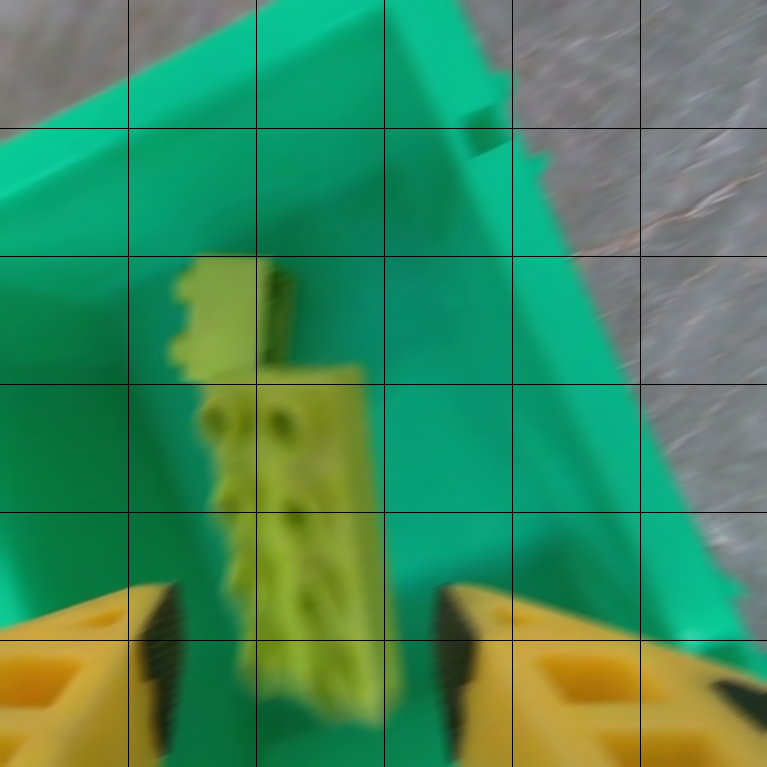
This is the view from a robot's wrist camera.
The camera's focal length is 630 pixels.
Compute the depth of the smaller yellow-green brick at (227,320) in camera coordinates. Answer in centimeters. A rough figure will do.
Around 15 cm.

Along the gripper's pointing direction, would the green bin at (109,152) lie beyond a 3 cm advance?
Yes.

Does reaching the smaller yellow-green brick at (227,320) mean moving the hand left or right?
Left.

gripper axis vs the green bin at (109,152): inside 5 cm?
No.

